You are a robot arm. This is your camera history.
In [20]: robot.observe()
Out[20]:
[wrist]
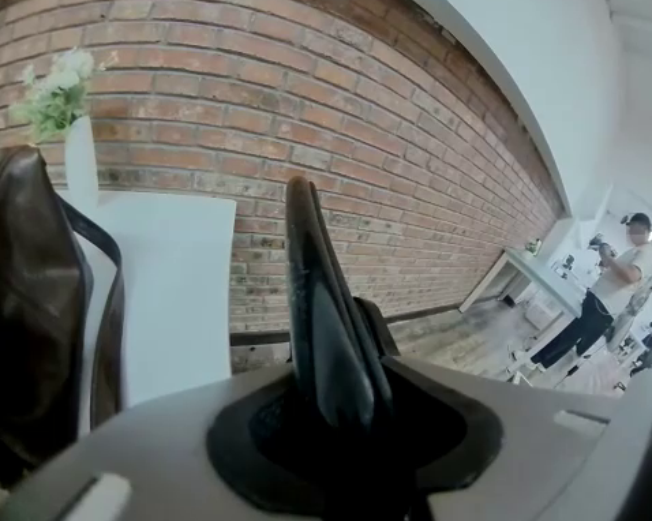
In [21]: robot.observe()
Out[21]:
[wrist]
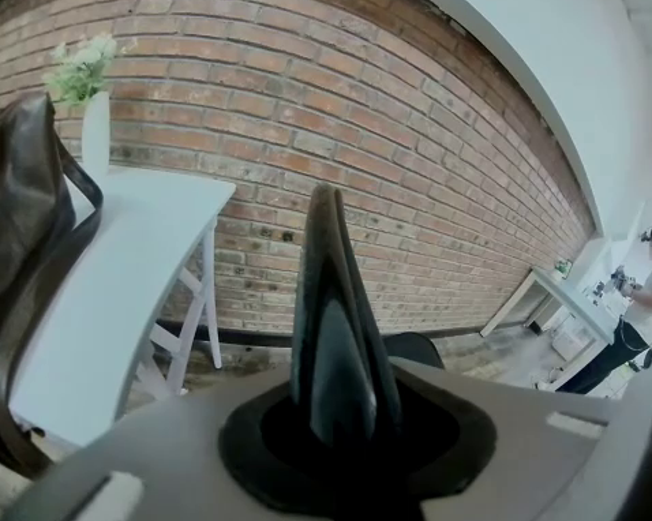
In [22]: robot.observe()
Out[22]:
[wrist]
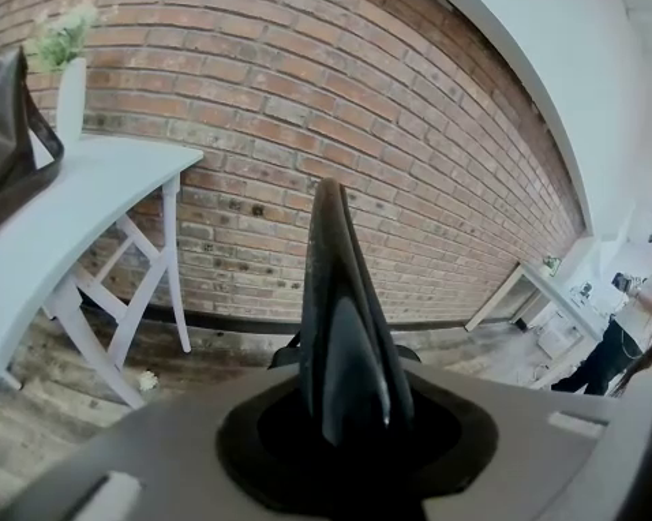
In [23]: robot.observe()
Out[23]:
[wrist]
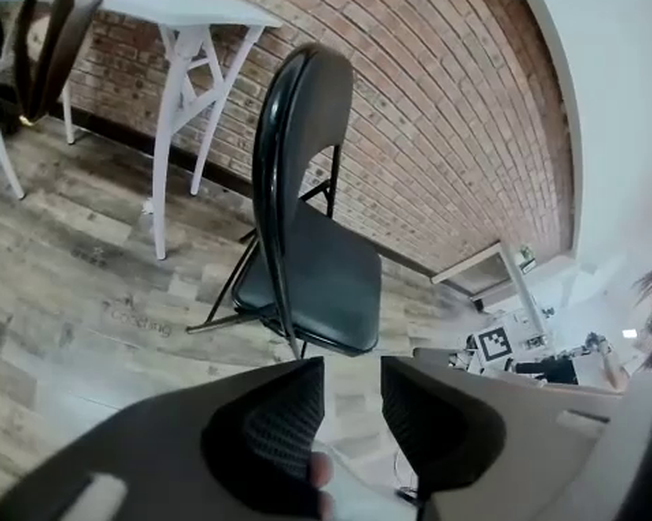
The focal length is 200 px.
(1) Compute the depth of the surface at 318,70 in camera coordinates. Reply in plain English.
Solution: Close to 6.0 in.
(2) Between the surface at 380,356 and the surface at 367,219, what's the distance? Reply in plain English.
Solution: ~31.0 in
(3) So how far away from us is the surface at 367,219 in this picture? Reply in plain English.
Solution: That's 46.7 in.
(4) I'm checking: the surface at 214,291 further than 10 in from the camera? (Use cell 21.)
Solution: yep
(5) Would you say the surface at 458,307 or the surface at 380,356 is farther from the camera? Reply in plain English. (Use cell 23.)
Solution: The surface at 458,307 is deeper.
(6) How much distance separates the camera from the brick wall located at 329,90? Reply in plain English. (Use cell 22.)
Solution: 17.7 in or so.
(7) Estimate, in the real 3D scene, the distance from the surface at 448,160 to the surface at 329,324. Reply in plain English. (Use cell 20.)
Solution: It's about 33.8 in.
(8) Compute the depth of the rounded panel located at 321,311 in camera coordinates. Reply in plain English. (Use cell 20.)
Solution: Looks like 3.4 in.
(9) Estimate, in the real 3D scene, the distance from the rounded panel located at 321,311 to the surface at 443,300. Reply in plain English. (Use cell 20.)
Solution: My estimate is 68.1 in.
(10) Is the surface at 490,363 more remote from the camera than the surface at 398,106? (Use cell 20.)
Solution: yep
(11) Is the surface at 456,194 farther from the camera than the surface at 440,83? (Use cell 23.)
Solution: yep
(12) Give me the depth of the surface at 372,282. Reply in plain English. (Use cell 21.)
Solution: 33.8 in.
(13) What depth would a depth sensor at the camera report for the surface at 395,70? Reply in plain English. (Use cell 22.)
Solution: Depth: 16.8 in.
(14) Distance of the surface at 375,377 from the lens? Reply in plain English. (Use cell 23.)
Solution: Maybe 37.0 in.
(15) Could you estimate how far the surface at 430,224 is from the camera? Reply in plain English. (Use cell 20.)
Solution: About 34.1 in.
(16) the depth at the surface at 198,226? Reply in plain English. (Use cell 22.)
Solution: It's 23.9 in away.
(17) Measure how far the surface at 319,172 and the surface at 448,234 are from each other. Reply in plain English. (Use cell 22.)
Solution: Roughly 25.1 in.
